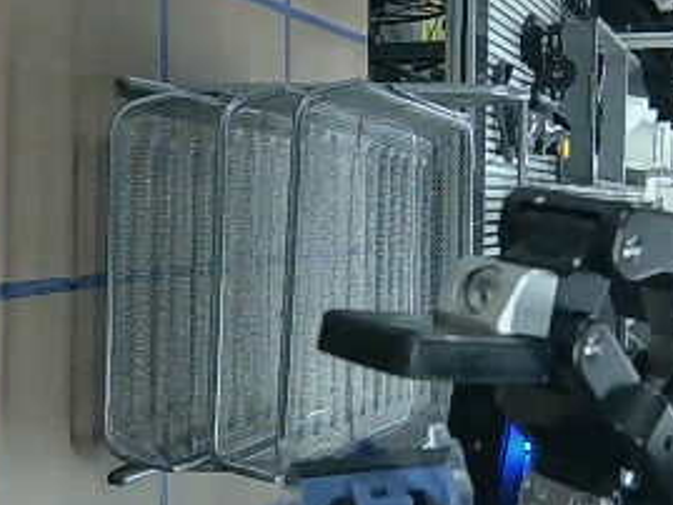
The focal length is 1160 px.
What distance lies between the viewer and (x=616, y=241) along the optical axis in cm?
20.1

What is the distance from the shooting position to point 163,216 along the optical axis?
0.800 meters

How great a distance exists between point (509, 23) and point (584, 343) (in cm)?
192.8

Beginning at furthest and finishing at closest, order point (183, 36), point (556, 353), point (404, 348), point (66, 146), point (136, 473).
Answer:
point (183, 36)
point (136, 473)
point (66, 146)
point (556, 353)
point (404, 348)

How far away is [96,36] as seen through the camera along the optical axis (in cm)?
79.6

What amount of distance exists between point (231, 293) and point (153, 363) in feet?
0.252

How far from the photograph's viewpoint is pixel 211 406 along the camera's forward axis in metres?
0.759

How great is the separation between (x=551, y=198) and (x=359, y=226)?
26.20 inches

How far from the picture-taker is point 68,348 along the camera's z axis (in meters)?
0.778

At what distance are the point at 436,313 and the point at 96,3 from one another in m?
0.642

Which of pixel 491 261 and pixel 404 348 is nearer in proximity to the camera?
pixel 404 348

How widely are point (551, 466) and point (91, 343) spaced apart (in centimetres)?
60.9

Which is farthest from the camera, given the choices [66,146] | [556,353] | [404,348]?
[66,146]

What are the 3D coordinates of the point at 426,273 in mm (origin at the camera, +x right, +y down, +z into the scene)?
(77, 18, 995)

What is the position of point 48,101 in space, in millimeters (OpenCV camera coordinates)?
(-185, -97, 748)

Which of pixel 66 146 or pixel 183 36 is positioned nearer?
pixel 66 146

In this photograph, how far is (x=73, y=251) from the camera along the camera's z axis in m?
0.778

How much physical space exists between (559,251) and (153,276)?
2.014 ft

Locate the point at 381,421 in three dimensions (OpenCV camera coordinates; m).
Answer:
(0.036, 0.133, 0.915)

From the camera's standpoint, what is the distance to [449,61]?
195.0 centimetres

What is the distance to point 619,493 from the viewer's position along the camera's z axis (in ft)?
0.735

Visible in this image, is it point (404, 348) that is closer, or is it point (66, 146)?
point (404, 348)

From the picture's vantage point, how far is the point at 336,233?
2.730 feet
